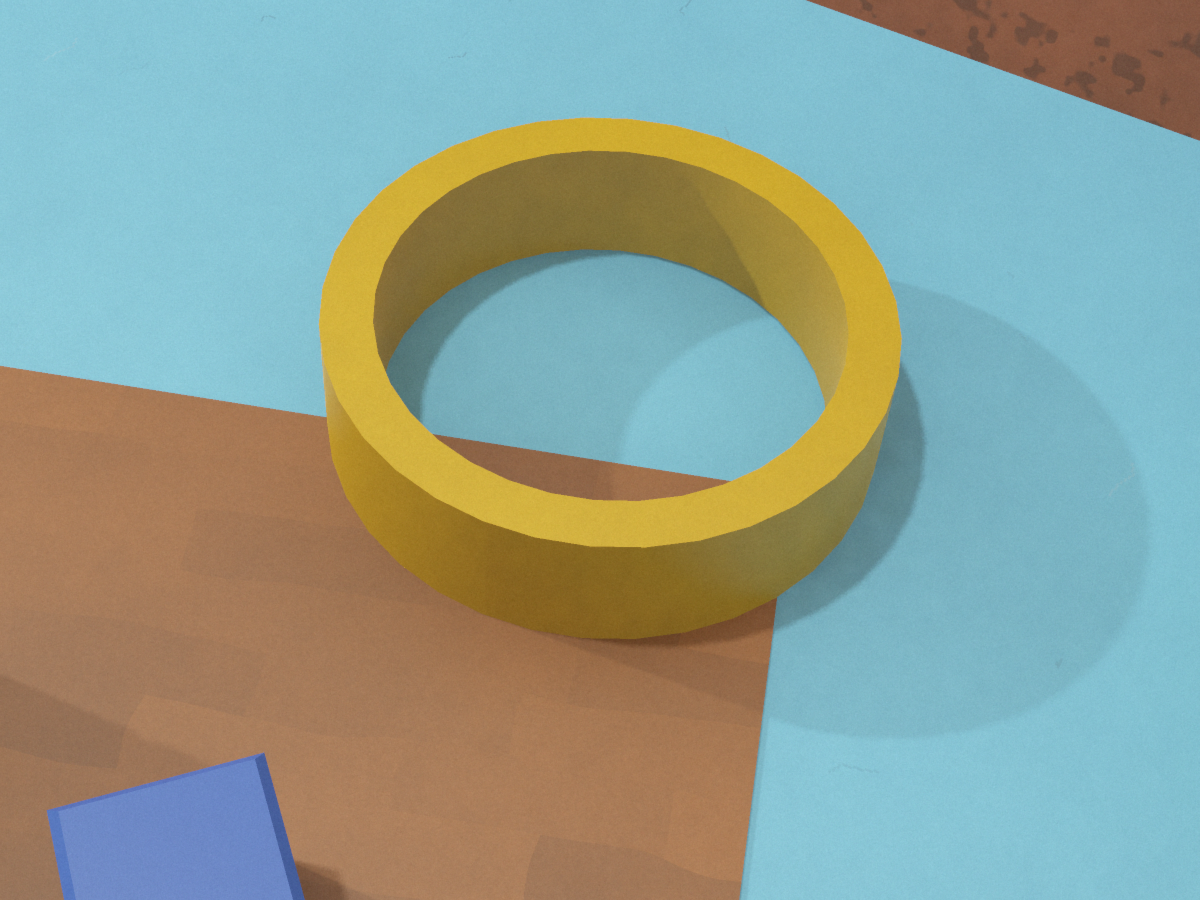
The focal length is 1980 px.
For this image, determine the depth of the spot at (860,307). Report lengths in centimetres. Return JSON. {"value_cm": 32}
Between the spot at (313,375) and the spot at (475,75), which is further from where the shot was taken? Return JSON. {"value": "spot at (475,75)"}
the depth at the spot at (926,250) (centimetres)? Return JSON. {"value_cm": 36}
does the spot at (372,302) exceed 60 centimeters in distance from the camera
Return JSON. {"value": false}
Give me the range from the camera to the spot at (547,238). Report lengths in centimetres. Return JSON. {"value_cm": 35}
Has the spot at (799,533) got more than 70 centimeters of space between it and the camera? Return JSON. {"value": false}
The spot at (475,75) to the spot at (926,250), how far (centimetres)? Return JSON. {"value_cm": 10}
